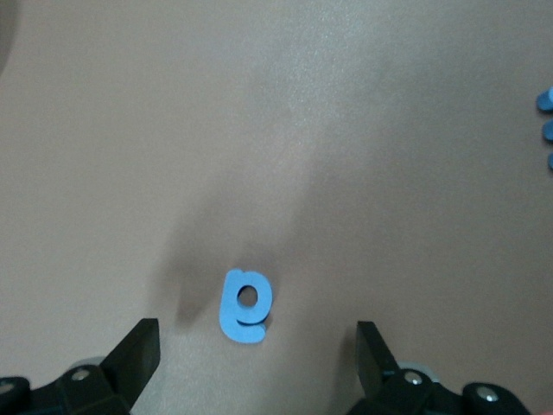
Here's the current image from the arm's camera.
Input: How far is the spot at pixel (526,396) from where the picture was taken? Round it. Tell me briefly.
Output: The camera is 0.16 metres from the spot at pixel (526,396).
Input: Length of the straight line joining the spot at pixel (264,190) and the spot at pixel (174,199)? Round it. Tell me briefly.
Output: ~0.05 metres
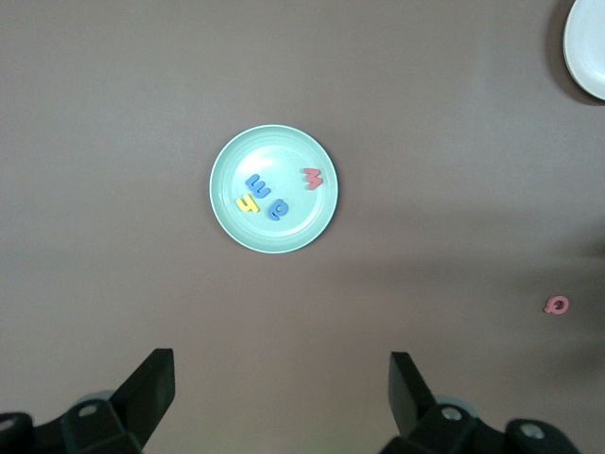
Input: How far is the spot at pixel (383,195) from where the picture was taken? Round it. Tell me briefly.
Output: The camera is 0.60 metres from the spot at pixel (383,195).
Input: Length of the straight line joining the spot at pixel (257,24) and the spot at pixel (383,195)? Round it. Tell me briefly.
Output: ~0.33 metres
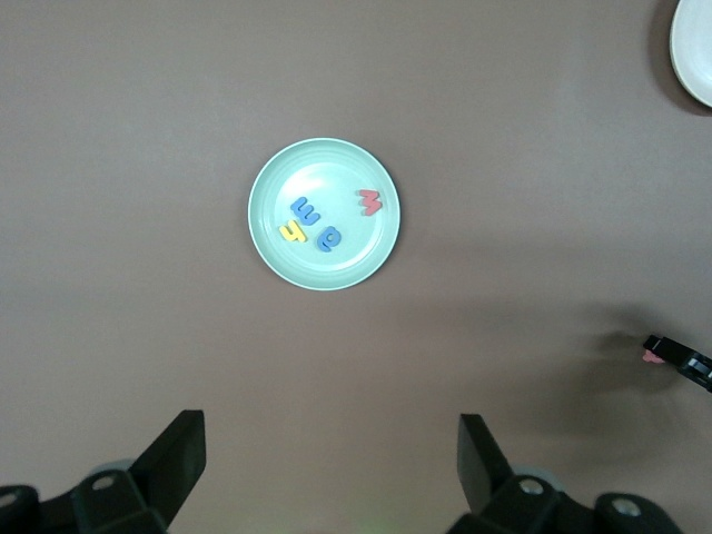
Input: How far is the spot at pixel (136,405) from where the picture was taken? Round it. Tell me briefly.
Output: The camera is 0.64 metres from the spot at pixel (136,405).
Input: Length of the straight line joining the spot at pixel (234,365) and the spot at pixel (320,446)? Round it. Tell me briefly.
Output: ~0.18 metres
